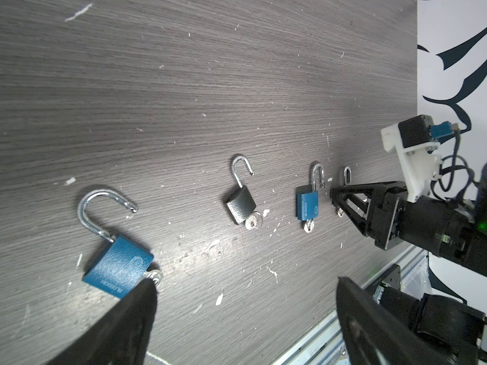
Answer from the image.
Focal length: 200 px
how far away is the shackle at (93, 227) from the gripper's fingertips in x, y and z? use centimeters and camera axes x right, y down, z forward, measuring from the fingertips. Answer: (-11.7, -1.2, 6.5)
